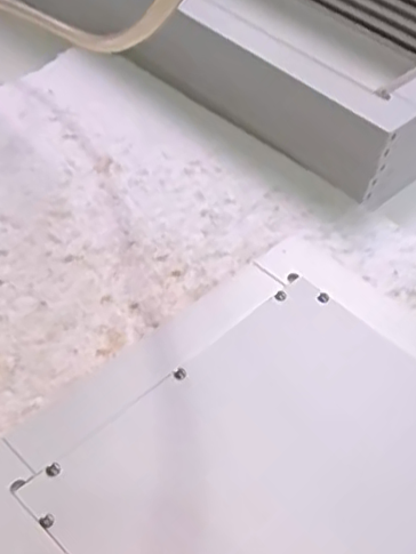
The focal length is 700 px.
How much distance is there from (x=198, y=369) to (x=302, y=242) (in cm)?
13.1

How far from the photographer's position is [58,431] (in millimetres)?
333

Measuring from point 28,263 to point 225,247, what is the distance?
0.400 ft

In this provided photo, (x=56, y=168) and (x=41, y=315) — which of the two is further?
(x=56, y=168)

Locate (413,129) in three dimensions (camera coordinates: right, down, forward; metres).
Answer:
(0.137, -0.098, 0.470)

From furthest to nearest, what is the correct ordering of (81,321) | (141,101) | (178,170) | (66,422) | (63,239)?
1. (141,101)
2. (178,170)
3. (63,239)
4. (81,321)
5. (66,422)

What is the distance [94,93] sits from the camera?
1.815ft

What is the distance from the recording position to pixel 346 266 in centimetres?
44.2

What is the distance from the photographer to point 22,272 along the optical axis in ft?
1.38

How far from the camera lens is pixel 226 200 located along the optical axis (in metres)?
0.48

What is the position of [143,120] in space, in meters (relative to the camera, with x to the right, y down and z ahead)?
(-0.048, -0.116, 0.531)

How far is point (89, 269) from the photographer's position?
0.42 metres

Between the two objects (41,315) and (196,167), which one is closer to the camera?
(41,315)

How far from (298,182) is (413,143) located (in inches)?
3.21

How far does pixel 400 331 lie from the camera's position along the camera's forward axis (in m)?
0.40

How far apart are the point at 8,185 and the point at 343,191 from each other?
0.23m

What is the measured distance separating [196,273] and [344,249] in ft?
0.33

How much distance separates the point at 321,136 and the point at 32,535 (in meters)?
0.32

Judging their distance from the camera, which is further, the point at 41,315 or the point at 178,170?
the point at 178,170

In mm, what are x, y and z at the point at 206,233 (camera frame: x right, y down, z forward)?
(-1, -27, 452)

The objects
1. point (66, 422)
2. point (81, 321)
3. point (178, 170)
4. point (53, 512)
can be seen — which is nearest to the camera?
point (53, 512)

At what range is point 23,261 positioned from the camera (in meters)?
0.43

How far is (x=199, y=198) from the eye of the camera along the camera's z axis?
47.5 cm
